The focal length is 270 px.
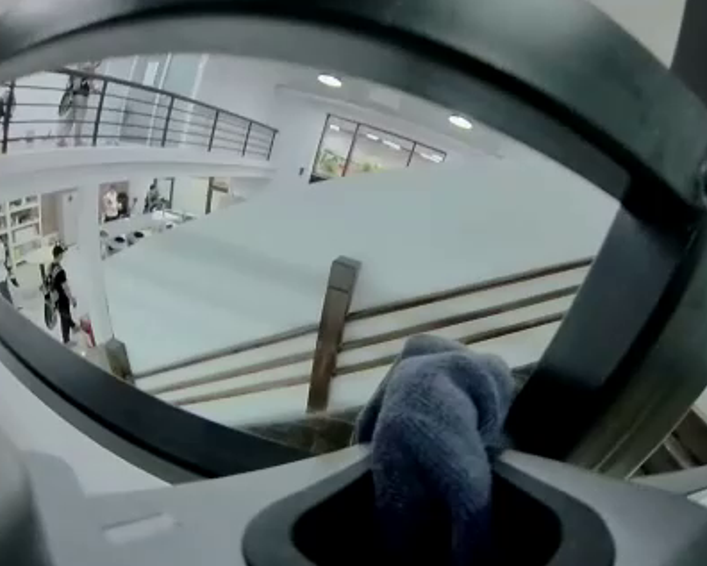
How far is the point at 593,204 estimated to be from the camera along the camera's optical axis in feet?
3.774

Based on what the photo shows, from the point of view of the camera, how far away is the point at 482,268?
1413 mm

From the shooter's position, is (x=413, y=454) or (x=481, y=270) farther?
(x=481, y=270)

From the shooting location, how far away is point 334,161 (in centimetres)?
739.9

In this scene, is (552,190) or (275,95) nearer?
(552,190)

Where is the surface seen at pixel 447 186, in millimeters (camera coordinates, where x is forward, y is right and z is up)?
(1352, 476, 528)

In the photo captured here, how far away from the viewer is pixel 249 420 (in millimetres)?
2129

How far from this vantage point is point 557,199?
120.8cm

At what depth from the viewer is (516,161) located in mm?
1226

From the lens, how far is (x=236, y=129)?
225.60 inches

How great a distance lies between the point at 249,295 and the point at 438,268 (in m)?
1.213

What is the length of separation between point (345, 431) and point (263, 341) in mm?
816

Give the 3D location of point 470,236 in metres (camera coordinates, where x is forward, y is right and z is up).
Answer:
(1.388, 0.632, 0.271)

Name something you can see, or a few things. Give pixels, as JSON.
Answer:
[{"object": "blue-grey cloth", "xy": [434, 400]}, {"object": "dark slanting post", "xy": [690, 275]}]

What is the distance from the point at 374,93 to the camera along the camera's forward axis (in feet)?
16.549

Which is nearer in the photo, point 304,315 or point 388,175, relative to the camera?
point 388,175

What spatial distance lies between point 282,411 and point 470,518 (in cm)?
223.9

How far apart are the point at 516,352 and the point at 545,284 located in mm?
486
